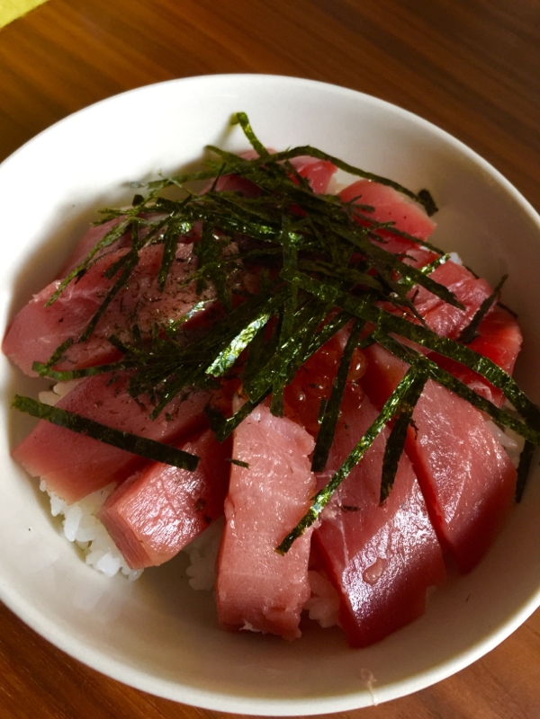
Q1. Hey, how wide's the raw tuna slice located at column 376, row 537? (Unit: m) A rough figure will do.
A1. 0.03 metres.

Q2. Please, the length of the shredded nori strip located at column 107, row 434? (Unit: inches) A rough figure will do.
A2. 2 inches.

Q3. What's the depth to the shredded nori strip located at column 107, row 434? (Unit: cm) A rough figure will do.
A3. 20 centimetres.

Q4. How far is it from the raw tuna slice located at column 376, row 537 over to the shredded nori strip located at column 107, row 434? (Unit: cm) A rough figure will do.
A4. 7 centimetres.

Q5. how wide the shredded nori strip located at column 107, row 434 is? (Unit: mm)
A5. 4 millimetres.

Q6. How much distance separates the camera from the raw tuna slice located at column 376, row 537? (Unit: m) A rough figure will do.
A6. 0.19 metres.

